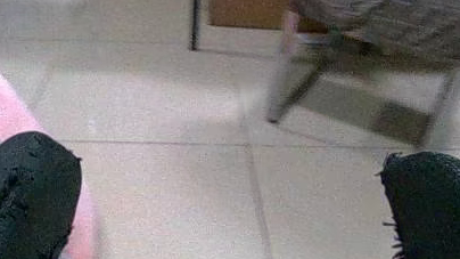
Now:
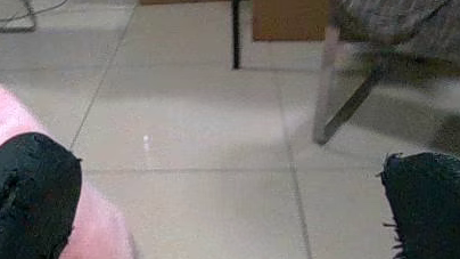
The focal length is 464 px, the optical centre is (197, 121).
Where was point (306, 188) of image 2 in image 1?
[259, 163]
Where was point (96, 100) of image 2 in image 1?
[53, 73]
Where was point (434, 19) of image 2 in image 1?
[383, 9]
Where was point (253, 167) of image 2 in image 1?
[209, 141]
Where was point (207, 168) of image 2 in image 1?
[166, 141]
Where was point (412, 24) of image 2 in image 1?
[364, 12]
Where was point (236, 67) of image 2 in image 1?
[193, 49]
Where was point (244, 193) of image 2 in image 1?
[201, 165]
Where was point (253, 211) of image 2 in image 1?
[209, 182]
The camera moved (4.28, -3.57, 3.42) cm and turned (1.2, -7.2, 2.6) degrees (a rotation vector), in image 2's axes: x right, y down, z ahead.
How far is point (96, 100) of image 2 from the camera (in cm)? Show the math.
Match in image 1: (53, 73)
Lens distortion: small
With the camera's turn undone = (53, 73) rotated by (-1.2, 7.2, -2.6) degrees = (113, 89)
Disparity in x = 113 - 96 = 17 px
Pixels from centre = 113 - 197 = -84 px
Depth = (focal length * move right - pixels from centre * move ahead) / disparity = (464 * 4.28 - (-84) * 3.42) / 17 = (1985.92 - (-287.28)) / 17 = 2273.2 / 17 = 133.7 cm
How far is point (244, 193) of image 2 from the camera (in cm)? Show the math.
Match in image 1: (201, 165)
Lens distortion: small
With the camera's turn undone = (201, 165) rotated by (-1.2, 7.2, -2.6) degrees = (262, 174)
Disparity in y = 174 - 193 = -19 px
Pixels from centre = 174 - 121 = 53 px
Depth = (focal length * move down - pixels from centre * move ahead) / disparity = (464 * (-3.57) - 53 * 3.42) / (-19) = (-1656.48 - 181.26) / (-19) = -1837.74 / (-19) = 96.7 cm
